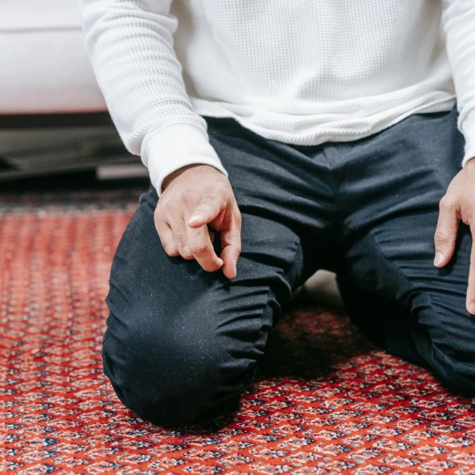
- What's the z-distance of pixel column 175, row 168 from the camera? I need it in m. Format: JSON
- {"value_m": 1.27}
- For this image, is the sweater cuff at pixel column 176, row 151 less than 2 m away from the camera? Format: JSON
- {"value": true}
- Would pixel column 142, row 118 be more than 0.8 m from the camera in this shot? Format: JSON
- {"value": true}
- How far is pixel column 175, row 168 to the sweater cuff at pixel column 176, row 151? I need it in m. Format: JSON
- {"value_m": 0.02}
- Tell me how far into the scene pixel column 320, row 97 sits, measured from the camera. I need it in m. Format: JSON
- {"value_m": 1.37}
- Is pixel column 429, row 75 out past 3 m from the camera? Format: JSON
- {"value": false}
